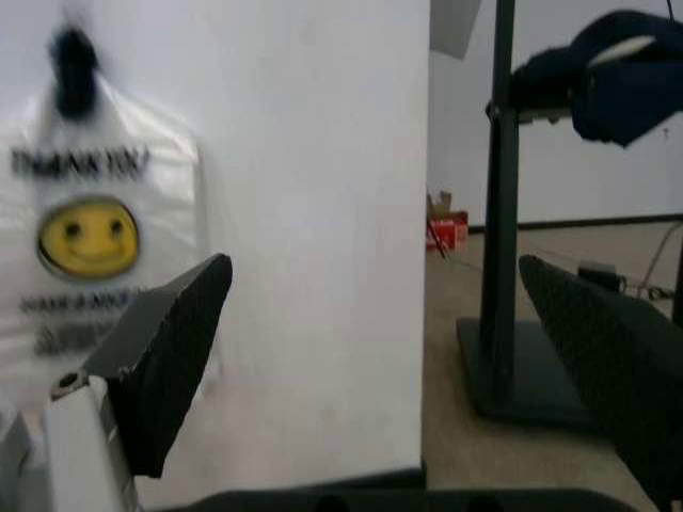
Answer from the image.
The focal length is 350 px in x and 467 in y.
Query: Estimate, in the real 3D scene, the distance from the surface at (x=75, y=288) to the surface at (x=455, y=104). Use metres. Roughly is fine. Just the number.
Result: 2.33
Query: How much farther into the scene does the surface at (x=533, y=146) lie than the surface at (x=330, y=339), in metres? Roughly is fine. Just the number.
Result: 1.88
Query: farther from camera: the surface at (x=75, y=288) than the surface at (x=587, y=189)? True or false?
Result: False
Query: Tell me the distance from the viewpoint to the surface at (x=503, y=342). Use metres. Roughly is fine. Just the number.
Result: 0.88
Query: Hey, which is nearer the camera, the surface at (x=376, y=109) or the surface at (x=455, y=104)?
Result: surface at (x=376, y=109)
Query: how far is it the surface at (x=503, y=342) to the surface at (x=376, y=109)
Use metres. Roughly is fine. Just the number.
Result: 0.59
